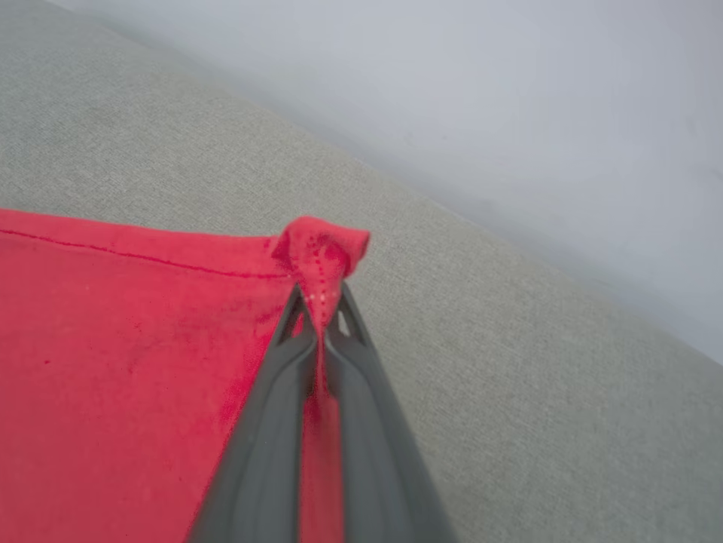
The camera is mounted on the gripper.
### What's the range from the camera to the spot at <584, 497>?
24.9 cm

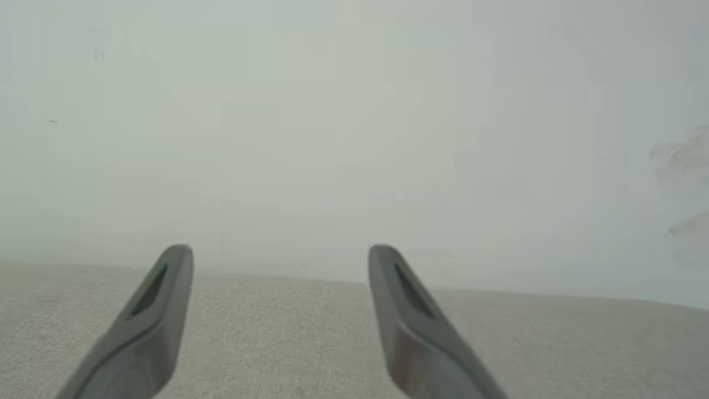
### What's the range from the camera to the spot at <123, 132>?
61.9 cm

